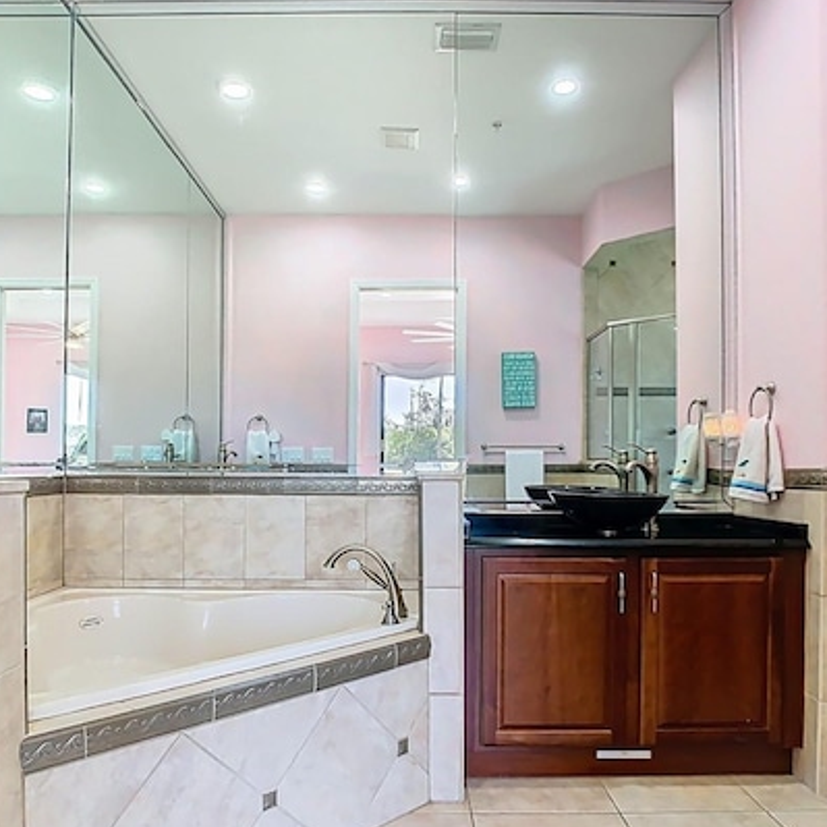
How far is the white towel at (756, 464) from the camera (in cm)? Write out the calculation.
Edges: (771, 417), (753, 502)
True size ≈ 31.6 cm
Size in the image = √((771 - 753)² + (502 - 417)²) = 87 px
Focal length ≈ 660 px
Depth = focal length × true size / size in the image = 660 × 31.6 / 87 = 239.7 cm
